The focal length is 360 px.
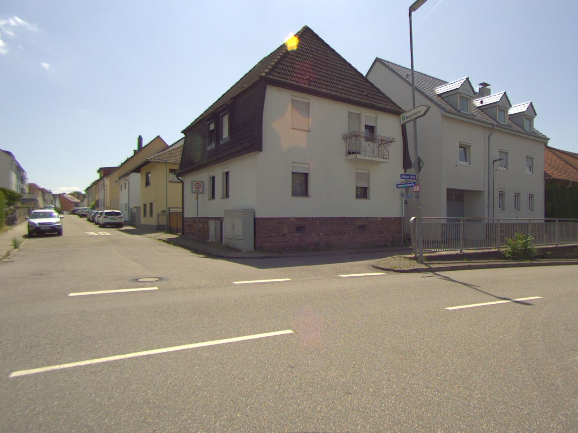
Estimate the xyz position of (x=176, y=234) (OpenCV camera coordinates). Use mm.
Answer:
(-6712, 1055, 21877)

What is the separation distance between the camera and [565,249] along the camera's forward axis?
17153 millimetres

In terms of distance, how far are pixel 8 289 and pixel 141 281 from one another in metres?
2.22

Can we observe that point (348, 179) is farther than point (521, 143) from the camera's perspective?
No

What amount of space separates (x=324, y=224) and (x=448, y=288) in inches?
369

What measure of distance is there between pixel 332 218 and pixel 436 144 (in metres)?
9.33

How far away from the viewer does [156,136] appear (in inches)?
2007

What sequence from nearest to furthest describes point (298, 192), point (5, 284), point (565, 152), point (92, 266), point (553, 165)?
point (5, 284)
point (92, 266)
point (298, 192)
point (553, 165)
point (565, 152)

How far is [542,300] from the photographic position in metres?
6.53

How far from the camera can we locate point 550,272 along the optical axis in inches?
427

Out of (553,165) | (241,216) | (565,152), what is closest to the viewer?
(241,216)

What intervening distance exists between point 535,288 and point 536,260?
23.9 feet

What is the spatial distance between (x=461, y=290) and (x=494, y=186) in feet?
66.7

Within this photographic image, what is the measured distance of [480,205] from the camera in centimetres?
2363

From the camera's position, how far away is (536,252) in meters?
15.8

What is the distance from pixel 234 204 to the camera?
54.0 feet

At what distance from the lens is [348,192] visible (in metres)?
17.3

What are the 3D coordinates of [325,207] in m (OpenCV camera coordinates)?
(1.72, -0.41, 16.62)

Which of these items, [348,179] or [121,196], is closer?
[348,179]

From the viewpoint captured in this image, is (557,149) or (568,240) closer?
(568,240)

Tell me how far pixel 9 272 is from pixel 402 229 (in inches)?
789

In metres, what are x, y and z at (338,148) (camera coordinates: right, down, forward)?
(2.39, -3.14, 16.97)

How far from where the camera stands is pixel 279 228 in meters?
15.4
